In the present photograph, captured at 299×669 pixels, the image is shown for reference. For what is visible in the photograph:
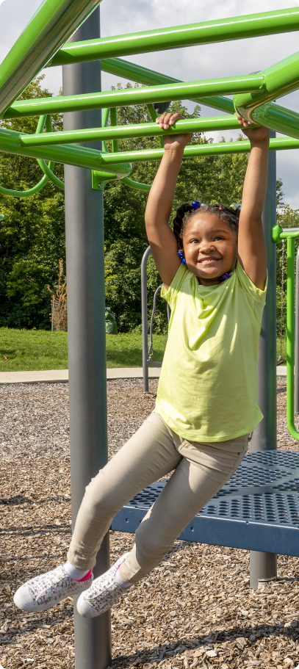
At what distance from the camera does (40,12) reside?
3.02 ft

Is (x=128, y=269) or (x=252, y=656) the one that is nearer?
(x=252, y=656)

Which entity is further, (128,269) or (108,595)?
(128,269)

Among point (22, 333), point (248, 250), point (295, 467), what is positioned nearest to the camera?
point (248, 250)

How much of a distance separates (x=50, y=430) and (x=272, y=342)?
4321mm

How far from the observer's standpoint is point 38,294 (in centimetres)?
2227

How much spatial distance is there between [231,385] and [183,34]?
1.00 metres

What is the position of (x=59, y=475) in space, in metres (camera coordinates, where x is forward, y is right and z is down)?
(5.20, -0.78, 1.22)

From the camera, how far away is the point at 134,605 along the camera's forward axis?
3.05 m

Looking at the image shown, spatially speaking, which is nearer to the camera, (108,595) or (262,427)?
(108,595)

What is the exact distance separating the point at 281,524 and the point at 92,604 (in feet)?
2.17

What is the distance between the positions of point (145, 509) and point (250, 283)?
2.74 feet

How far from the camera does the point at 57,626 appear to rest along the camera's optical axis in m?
2.89

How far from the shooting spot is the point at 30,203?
21531 millimetres

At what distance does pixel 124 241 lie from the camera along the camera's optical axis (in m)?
23.1

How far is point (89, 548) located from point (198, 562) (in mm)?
1881

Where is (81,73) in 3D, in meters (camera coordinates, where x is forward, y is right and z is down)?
(2.05, -0.23, -0.89)

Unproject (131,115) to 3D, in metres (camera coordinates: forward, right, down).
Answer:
(25.06, -0.74, -9.13)

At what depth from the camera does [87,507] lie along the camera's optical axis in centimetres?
180

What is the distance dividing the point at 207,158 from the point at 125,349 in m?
11.1

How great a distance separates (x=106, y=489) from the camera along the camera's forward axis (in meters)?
1.76

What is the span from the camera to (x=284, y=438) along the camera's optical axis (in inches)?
244

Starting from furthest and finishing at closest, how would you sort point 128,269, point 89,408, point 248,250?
point 128,269, point 89,408, point 248,250
